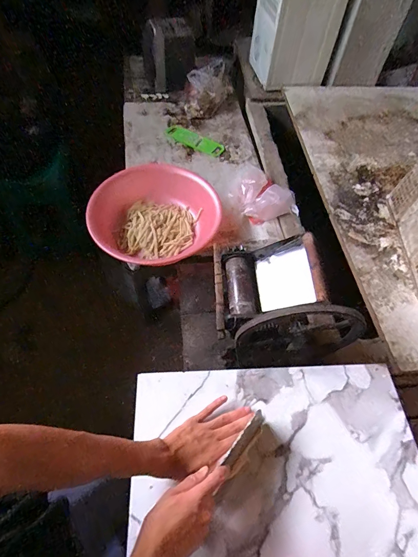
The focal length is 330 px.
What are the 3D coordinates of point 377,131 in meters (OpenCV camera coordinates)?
(0.770, -0.674, 1.516)

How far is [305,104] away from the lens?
5.304ft

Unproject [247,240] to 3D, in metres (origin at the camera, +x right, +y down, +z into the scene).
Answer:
(0.139, -0.138, 1.194)

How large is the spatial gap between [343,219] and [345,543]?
967 millimetres

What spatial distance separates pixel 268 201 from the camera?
122.0cm

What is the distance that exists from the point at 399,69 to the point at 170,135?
1.243 meters

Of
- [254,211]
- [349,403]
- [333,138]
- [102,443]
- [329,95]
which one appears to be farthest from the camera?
[329,95]

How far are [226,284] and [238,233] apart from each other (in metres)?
0.468

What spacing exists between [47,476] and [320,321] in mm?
518

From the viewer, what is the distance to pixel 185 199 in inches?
47.91

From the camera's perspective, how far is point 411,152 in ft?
4.694

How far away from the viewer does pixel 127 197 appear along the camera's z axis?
1184 millimetres

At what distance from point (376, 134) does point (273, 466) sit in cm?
150.1

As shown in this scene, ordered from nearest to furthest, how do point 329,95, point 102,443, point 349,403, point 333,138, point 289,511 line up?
1. point 102,443
2. point 289,511
3. point 349,403
4. point 333,138
5. point 329,95

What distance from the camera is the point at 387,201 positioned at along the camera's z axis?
1.235 metres

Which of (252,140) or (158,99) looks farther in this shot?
(158,99)

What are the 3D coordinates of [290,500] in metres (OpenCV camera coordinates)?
(0.131, 0.356, 0.531)

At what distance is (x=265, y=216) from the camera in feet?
3.996

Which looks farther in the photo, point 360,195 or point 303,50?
point 303,50

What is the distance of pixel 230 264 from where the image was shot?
784mm

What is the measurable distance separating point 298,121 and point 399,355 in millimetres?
1126

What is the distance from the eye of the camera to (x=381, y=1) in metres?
1.435

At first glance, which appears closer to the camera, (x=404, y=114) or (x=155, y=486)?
(x=155, y=486)
